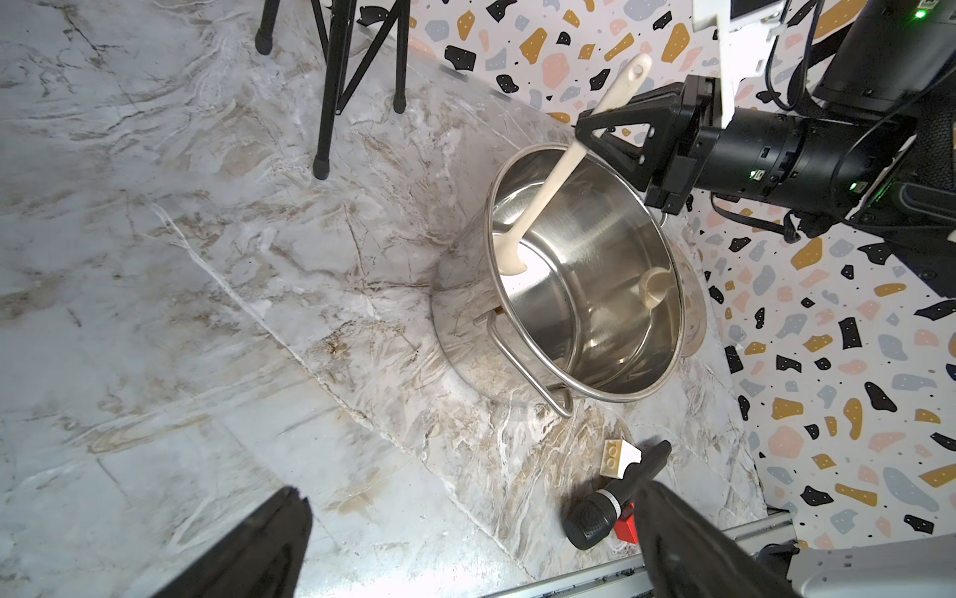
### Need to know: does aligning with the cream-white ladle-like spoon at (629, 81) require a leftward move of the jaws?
no

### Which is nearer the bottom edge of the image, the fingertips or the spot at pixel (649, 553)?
the spot at pixel (649, 553)

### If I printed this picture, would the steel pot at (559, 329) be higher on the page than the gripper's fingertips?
yes

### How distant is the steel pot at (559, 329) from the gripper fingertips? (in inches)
17.3 in

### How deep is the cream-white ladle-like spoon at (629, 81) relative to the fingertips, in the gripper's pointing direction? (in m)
0.247 m

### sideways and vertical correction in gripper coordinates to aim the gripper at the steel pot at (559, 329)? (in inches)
right by 5.3 in, down by 6.6 in

